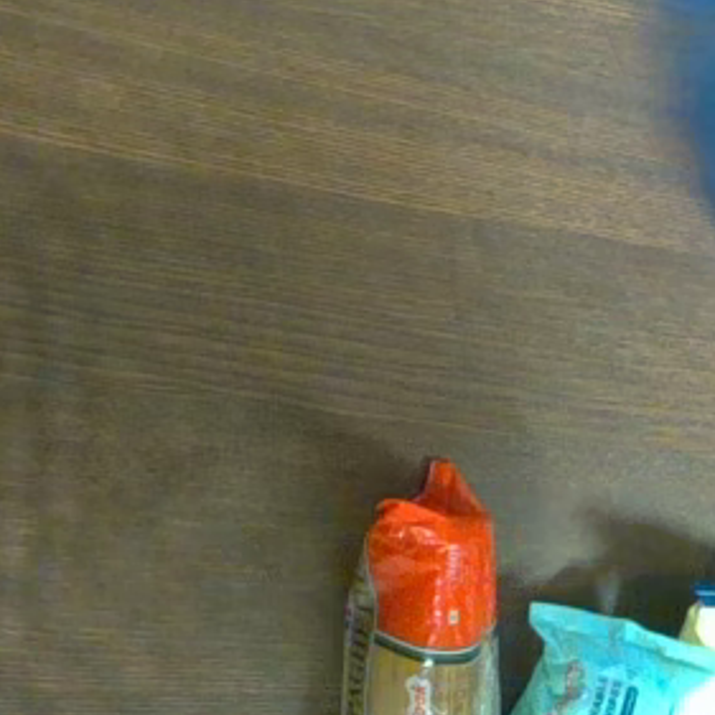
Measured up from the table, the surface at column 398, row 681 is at fifty-two millimetres.
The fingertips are two hundred ninety-four millimetres off the table.
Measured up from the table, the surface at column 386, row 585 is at fifty millimetres.
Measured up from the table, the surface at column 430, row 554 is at sixty millimetres.
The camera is three hundred ninety millimetres above the table.
